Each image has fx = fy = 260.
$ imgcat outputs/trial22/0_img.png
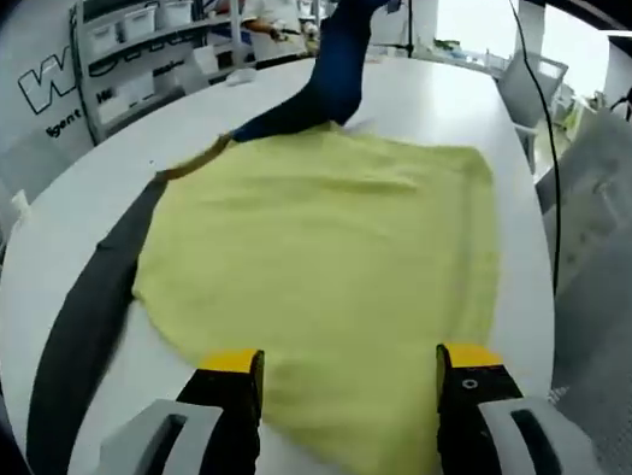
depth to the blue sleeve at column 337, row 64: 32.2 cm.
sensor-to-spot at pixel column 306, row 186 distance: 25.9 cm.
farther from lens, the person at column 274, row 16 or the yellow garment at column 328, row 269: The person.
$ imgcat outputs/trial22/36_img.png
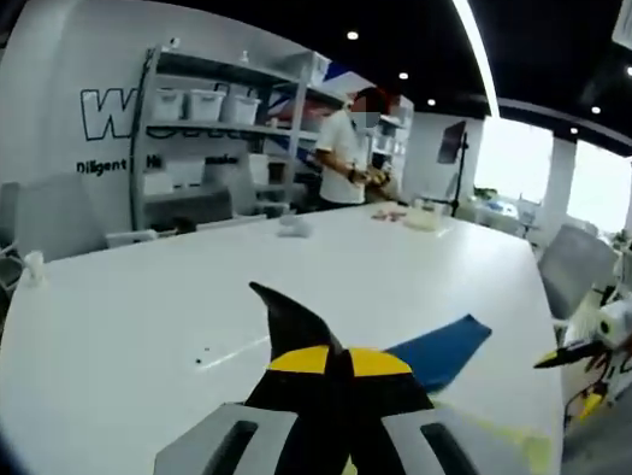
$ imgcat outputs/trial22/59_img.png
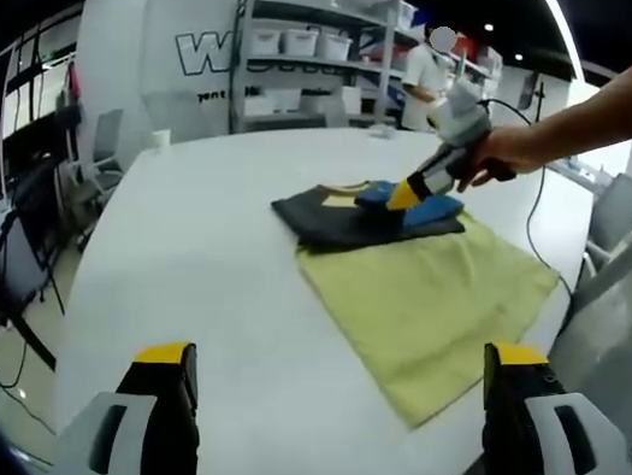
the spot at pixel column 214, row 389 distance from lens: 17.1 cm.
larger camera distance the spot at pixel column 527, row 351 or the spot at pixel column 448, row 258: The spot at pixel column 448, row 258.
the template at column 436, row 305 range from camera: 25.3 cm.
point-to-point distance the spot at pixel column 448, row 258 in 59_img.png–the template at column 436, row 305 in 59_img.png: 10.3 cm.
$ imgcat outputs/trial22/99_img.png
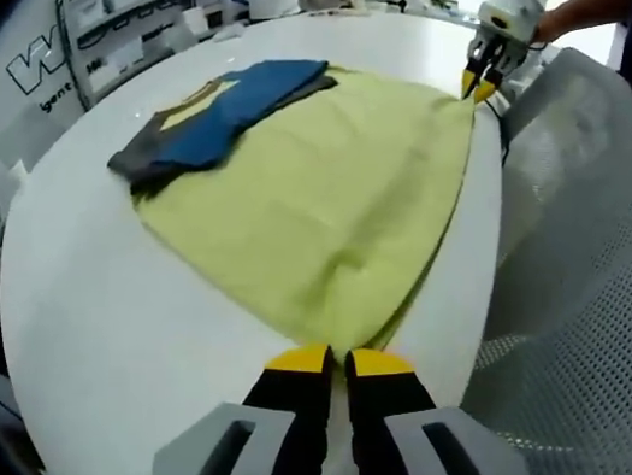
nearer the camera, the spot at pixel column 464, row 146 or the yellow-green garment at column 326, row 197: The yellow-green garment at column 326, row 197.
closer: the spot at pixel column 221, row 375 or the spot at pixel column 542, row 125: The spot at pixel column 221, row 375.
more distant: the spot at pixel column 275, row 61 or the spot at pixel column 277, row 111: The spot at pixel column 275, row 61.
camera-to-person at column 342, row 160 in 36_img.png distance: 167.0 cm.
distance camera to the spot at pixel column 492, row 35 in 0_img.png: 294.2 cm.
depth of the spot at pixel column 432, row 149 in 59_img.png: 99.4 cm.
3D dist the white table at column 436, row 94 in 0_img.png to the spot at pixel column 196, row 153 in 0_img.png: 62.1 cm.
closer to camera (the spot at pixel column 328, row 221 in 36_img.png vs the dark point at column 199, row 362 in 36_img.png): The dark point at column 199, row 362 in 36_img.png.
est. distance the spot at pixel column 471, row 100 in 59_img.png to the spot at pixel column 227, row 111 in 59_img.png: 263.8 cm.
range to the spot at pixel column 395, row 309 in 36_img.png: 56.8 cm.
